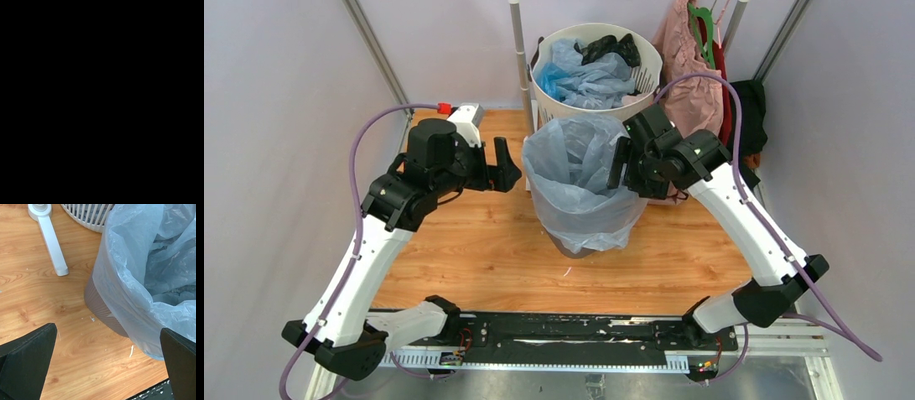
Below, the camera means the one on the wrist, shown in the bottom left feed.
(1) How far does the rack @ column 51, row 243 sit to either side of the jaws, in cm? No need to be exact.
Solution: left: 15 centimetres
(2) How far does the TCP still need to travel forward to reach the level of the rack @ column 51, row 243, in cm? No need to be exact.
Solution: 33 centimetres
